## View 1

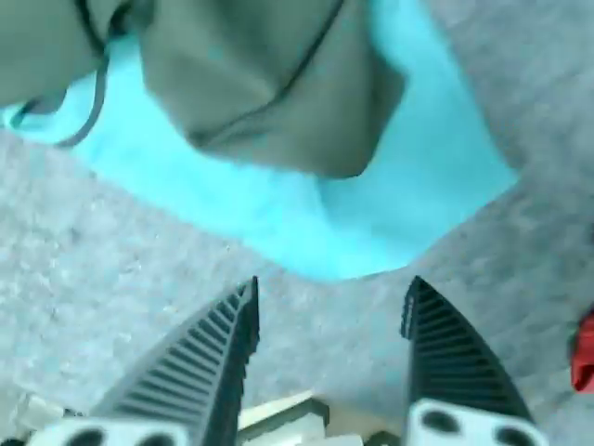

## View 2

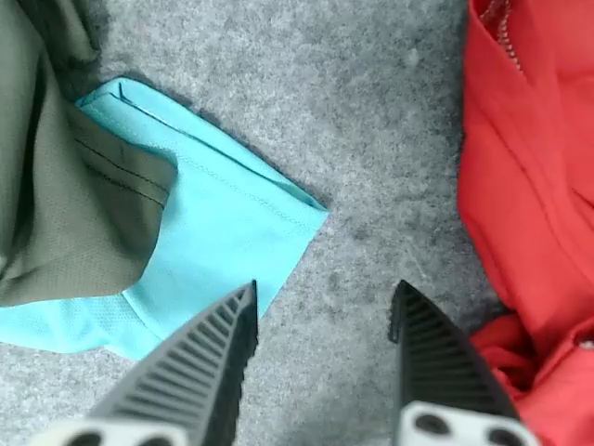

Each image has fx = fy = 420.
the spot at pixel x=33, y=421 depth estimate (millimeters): 243
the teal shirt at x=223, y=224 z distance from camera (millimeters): 195
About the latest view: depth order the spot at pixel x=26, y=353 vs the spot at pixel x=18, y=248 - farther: spot at pixel x=26, y=353
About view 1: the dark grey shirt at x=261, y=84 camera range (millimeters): 140
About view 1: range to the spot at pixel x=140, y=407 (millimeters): 79
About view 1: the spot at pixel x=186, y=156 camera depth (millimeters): 188
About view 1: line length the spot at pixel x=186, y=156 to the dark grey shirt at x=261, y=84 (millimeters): 63
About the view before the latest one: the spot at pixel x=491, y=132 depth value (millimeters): 202
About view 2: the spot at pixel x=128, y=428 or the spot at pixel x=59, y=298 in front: spot at pixel x=128, y=428
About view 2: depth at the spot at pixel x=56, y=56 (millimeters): 159
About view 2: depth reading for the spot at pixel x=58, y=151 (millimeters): 150
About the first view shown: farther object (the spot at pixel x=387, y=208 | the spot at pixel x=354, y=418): spot at pixel x=354, y=418
